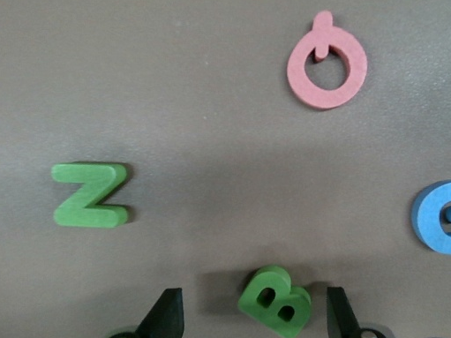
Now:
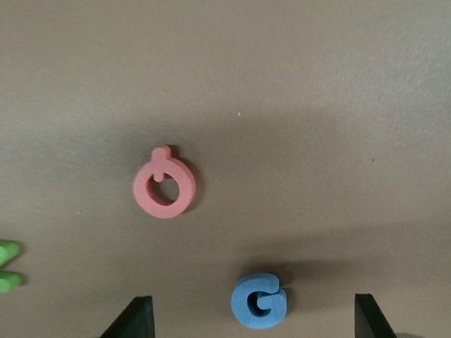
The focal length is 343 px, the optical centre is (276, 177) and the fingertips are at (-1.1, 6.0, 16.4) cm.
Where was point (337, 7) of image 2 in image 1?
out of view
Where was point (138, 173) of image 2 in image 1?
[294, 48]
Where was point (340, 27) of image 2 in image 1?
out of view
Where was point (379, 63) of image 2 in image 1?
out of view
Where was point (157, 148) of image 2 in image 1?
[321, 12]
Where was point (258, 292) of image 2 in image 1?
out of view
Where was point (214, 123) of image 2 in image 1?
out of view
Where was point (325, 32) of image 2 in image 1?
out of view
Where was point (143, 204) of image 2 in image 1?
[300, 90]
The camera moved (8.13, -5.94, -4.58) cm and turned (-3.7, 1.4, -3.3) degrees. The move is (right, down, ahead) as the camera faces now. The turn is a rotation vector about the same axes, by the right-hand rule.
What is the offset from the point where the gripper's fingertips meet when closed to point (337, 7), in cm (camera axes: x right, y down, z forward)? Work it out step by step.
Same point in image 1: out of view, so can't triangulate
Depth ~ 16.8 cm
Right of the camera = (x - centre x) * depth / focal length = (337 - 276) * 16.8 / 343 = 3.0 cm
Down from the camera = (y - centre y) * depth / focal length = (7 - 177) * 16.8 / 343 = -8.3 cm
Offset = (right, down, depth) - fingertips = (3.0, -8.3, 16.8) - (-1.1, 6.0, 16.4) = (4.1, -14.3, 0.4) cm
Would closing now pinch that exact spot? no
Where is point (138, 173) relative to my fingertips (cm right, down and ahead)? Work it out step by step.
Same point in image 1: (294, 48)
Lens distortion: small
Without the rotation = (294, 48) rotated by (3.7, -1.4, 3.3) degrees = (294, 23)
Shift in x = 294 - 138 = 156 px
Pixels from centre = 294 - 276 = 18 px
Depth = (focal length * move right - pixels from centre * move ahead) / shift = (343 * 8.13 - 18 * (-4.58)) / 156 = (2788.59 - (-82.44)) / 156 = 2871.03 / 156 = 18.4 cm
Right of the camera = (x - centre x) * depth / focal length = (138 - 276) * 18.4 / 343 = -7.4 cm
Down from the camera = (y - centre y) * depth / focal length = (173 - 177) * 18.4 / 343 = -0.2 cm
Offset = (right, down, depth) - fingertips = (-7.4, -0.2, 18.4) - (-1.1, 6.0, 16.4) = (-6.3, -6.2, 2.0) cm
Would closing now pinch that exact spot? no
